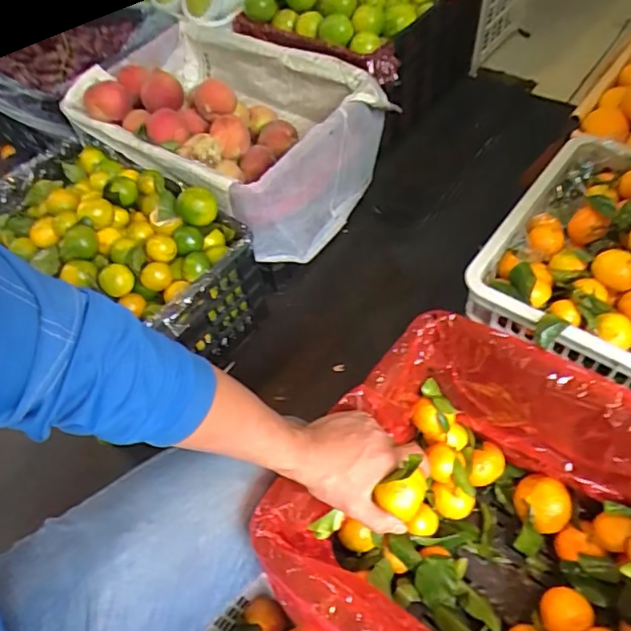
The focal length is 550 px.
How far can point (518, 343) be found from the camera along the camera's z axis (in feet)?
2.039

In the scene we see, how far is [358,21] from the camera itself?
0.719 meters

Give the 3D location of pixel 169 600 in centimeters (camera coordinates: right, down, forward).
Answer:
(-13.2, 25.7, 49.4)

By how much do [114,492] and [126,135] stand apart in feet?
1.770

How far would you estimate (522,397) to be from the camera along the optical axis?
2.065 feet

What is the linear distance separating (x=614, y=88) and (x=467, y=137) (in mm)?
282

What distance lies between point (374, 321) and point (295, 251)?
0.180m

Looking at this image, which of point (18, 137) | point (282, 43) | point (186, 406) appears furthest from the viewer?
point (18, 137)

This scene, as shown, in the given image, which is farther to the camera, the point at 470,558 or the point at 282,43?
the point at 282,43

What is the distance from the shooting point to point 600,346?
60.1cm

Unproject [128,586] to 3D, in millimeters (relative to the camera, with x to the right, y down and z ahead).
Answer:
(-163, 236, 476)

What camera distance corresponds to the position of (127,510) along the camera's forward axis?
510 millimetres

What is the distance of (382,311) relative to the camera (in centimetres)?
90.7

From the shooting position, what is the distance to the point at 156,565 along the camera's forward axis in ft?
1.622

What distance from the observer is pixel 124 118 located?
0.864 m

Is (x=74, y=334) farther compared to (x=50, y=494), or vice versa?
(x=50, y=494)

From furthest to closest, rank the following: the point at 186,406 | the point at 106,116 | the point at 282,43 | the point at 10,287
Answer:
the point at 106,116
the point at 282,43
the point at 186,406
the point at 10,287

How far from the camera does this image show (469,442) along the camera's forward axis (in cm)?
74.4

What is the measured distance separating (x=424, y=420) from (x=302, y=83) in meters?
0.520

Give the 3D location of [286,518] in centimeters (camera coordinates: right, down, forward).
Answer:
(-2.8, 19.6, 52.9)

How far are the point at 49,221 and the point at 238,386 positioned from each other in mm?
510

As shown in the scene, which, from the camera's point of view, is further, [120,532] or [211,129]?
[211,129]

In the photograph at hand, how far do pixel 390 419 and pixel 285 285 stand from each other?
15.67 inches
